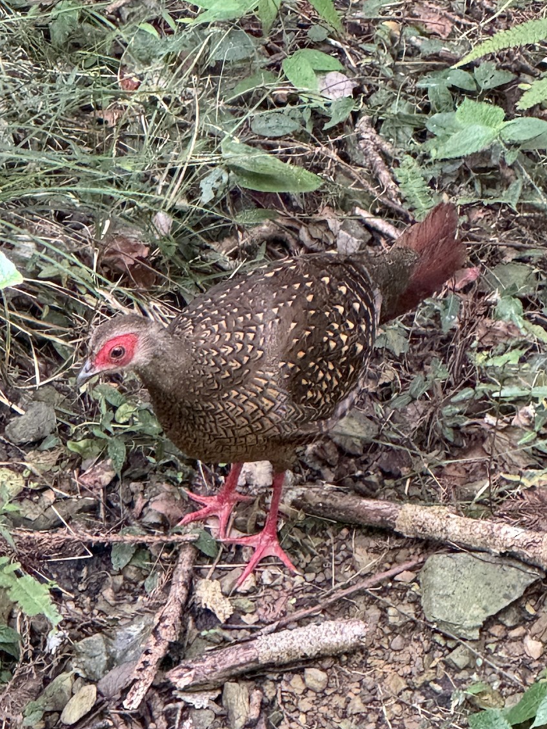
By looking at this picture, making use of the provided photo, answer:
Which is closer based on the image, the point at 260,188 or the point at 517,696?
the point at 517,696

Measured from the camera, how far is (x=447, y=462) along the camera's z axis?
11.7 ft

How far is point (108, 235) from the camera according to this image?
4.03m

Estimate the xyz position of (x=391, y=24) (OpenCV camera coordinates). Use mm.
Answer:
(659, -1897, 5018)

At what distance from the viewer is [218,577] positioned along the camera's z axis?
329 centimetres

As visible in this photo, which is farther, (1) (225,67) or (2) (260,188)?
(1) (225,67)

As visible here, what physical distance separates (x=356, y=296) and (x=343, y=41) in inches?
85.8

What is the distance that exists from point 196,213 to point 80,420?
1.14 m

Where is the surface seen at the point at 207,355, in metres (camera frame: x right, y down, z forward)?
(-0.22, -0.03, 3.03)

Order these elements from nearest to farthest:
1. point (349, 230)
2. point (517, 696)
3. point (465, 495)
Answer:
point (517, 696)
point (465, 495)
point (349, 230)

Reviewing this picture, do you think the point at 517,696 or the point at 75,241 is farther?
the point at 75,241

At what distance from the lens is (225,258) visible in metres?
4.14

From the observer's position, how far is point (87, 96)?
13.3 ft

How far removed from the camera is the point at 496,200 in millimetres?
4171

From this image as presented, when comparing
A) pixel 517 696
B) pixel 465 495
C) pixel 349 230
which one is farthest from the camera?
pixel 349 230

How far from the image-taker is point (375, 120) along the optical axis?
468cm

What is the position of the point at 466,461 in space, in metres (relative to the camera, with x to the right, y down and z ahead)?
(0.77, 0.39, 3.60)

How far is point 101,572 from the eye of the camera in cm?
328

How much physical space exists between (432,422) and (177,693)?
1499 millimetres

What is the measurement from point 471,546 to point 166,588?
3.55ft

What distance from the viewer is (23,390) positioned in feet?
12.4

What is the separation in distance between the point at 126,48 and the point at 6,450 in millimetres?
2092

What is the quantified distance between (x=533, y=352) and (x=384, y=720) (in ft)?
5.89
